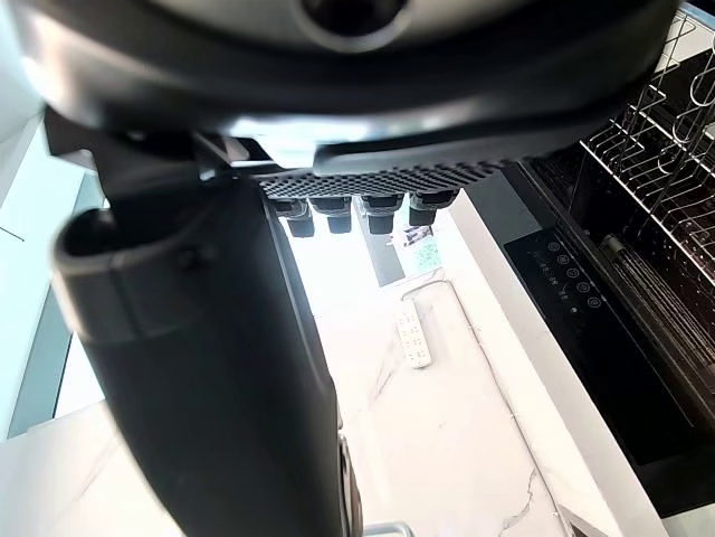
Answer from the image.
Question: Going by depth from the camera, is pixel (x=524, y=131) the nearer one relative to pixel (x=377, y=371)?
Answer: yes

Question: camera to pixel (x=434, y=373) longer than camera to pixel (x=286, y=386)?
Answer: yes

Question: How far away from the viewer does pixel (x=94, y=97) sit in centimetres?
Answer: 4.4 centimeters

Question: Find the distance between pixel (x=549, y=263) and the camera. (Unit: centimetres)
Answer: 50.9 centimeters

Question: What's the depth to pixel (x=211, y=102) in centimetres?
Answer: 4.5 centimeters

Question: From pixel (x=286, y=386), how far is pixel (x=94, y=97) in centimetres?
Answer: 5.1 centimeters

